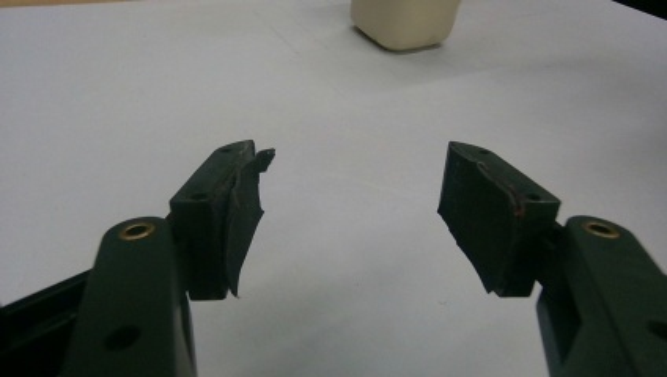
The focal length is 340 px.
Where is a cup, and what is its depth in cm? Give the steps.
Location: (405, 24)
Edge pixels: (354, 25), (452, 25)
Size in pixels = 452 - 354 = 98 px
Real size ≈ 9.0 cm
Depth = focal length · real size / size in pixels = 340 · 9.0 / 98 = 31.2 cm
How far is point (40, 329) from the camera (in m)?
0.062
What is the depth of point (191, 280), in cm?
8.1
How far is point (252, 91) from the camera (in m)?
0.248
